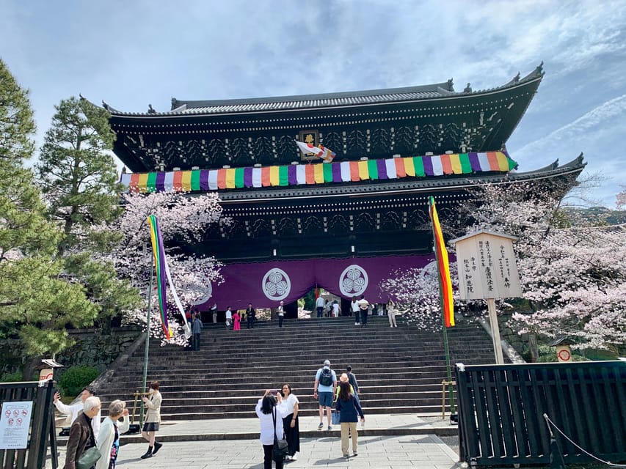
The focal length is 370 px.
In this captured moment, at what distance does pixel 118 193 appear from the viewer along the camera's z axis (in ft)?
43.2

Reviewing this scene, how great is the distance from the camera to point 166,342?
587 inches

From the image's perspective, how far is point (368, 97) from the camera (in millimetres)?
24484

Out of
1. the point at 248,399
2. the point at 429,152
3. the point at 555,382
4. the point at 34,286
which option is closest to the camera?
the point at 555,382

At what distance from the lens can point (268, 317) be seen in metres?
31.8

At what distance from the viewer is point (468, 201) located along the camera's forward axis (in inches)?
634

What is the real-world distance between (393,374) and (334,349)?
263 centimetres

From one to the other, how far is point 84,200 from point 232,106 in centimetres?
1471

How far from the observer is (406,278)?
17062 millimetres

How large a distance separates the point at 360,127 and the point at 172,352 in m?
13.9

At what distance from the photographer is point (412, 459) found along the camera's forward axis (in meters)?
6.34

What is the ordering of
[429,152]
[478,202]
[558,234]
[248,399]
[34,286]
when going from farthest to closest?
[429,152]
[478,202]
[558,234]
[248,399]
[34,286]

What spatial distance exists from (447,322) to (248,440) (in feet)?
17.8

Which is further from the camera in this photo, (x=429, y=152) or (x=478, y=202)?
(x=429, y=152)

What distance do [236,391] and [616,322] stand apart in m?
12.0

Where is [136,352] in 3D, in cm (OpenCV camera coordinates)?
(-708, 473, 1474)

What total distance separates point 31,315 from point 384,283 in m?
13.0

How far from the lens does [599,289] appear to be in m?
12.5

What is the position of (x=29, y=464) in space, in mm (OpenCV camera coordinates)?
(-4459, 3621, 5773)

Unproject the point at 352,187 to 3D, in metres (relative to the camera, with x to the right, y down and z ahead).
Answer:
(1.84, -2.20, 17.05)

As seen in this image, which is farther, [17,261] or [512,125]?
[512,125]

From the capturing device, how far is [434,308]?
15.5 meters

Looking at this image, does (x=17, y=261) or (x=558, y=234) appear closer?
(x=17, y=261)
